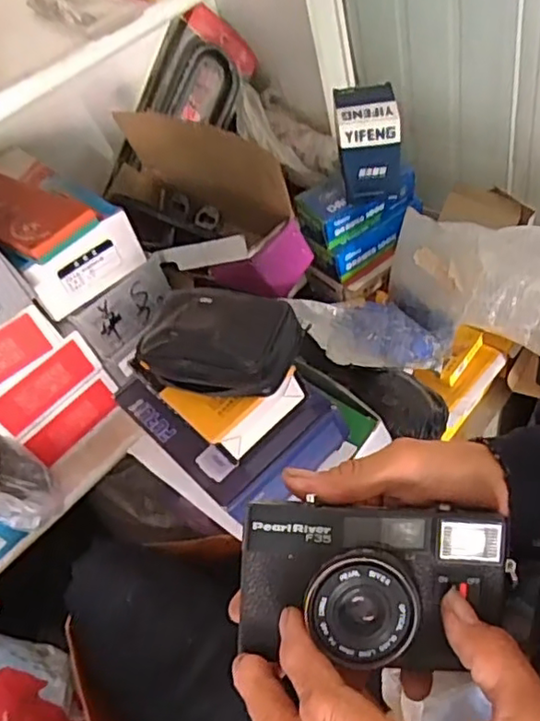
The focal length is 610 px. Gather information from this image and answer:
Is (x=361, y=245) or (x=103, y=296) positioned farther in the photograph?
(x=361, y=245)

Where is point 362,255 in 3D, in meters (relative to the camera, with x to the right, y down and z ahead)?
(0.147, -0.144, 0.927)

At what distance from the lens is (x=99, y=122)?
0.971m

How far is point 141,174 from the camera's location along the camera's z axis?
3.132 ft

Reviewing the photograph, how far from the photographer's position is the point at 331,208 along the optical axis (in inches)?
34.52

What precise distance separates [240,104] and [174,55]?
0.447ft

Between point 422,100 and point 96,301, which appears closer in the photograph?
point 96,301

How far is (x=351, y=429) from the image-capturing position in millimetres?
637

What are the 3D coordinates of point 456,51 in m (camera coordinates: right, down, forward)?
(0.296, -0.453, 0.974)

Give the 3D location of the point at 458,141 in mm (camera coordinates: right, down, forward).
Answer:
(318, -345, 1022)

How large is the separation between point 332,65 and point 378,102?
0.234 metres

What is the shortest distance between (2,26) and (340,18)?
0.434m

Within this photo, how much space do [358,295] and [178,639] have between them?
550 mm

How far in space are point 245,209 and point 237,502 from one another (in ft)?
1.584

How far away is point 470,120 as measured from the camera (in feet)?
3.228

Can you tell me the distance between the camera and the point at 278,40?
0.986 metres

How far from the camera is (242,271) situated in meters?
0.848

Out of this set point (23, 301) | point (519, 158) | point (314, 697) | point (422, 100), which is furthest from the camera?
point (422, 100)

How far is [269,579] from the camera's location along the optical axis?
0.272 m

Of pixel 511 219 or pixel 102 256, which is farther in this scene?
pixel 511 219

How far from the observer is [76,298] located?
2.640ft

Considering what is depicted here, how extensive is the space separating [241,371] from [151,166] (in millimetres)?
481

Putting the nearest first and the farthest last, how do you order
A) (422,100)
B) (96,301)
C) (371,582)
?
(371,582), (96,301), (422,100)
